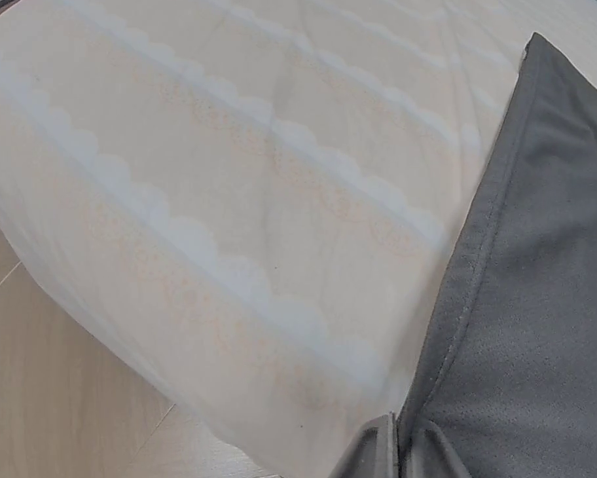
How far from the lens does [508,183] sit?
0.532ft

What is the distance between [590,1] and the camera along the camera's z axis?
619mm

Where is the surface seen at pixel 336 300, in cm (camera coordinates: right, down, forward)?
(1.5, 2.6, 14.0)

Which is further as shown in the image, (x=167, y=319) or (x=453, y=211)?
(x=453, y=211)

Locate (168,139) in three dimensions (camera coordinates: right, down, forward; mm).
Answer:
(-67, -49, 172)

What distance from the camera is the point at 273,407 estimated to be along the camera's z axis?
0.128 m

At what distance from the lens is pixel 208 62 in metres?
0.205

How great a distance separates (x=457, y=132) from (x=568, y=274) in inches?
4.45

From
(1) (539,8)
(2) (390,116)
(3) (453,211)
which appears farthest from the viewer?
(1) (539,8)

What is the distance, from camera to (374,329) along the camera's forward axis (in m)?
0.135

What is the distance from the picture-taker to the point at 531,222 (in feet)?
0.495

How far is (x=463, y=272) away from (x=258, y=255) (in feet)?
0.291

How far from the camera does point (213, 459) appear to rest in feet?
1.468

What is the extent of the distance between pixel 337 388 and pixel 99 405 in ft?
1.687

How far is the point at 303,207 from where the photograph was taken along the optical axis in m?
0.160

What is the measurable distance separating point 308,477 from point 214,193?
131 millimetres

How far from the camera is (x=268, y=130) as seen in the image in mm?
180

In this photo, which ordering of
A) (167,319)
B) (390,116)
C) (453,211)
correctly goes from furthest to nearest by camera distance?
(390,116), (453,211), (167,319)

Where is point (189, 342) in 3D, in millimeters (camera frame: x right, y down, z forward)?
(-46, 41, 139)

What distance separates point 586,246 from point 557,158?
2.64 inches

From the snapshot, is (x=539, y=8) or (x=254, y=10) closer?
(x=254, y=10)

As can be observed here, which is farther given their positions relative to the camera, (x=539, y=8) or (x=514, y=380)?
(x=539, y=8)

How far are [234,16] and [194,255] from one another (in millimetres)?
193
